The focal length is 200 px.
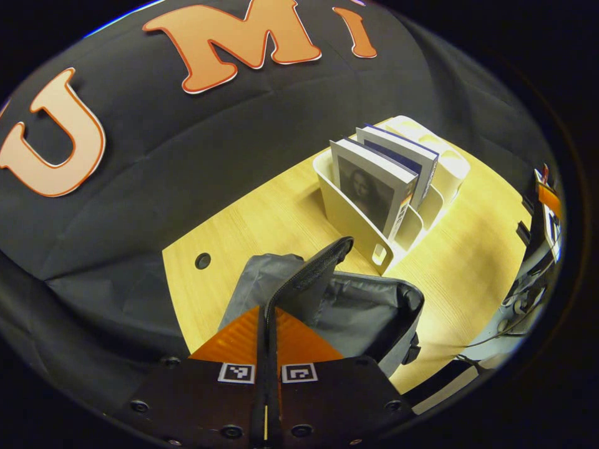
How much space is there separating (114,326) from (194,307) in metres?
0.47

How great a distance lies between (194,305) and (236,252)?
20.3cm

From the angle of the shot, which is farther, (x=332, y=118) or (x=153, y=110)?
(x=332, y=118)

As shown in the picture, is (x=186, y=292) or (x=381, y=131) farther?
(x=186, y=292)

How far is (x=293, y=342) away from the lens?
0.09m

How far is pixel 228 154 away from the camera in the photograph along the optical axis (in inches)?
17.85

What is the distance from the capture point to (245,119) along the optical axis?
1.322 feet

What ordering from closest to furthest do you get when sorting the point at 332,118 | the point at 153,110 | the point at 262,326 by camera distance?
the point at 262,326 → the point at 153,110 → the point at 332,118

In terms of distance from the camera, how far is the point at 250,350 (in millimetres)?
79

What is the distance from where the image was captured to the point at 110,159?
25.1cm

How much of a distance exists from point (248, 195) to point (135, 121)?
426mm

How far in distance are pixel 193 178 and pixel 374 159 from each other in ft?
1.37

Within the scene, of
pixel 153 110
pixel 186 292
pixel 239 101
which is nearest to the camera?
pixel 153 110

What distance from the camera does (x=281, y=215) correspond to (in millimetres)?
552

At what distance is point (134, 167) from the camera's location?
309mm

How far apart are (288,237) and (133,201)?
0.42 metres

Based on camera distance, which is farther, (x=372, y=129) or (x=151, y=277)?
(x=151, y=277)

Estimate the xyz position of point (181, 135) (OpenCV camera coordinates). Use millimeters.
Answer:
(-242, -223, 335)

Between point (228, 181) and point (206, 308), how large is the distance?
0.40m

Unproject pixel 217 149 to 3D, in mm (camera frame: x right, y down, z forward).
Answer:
(-191, -211, 423)

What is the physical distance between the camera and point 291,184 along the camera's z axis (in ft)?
2.01

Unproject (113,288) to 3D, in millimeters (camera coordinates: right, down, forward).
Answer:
(-661, 271, 451)

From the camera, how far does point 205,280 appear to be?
0.47m
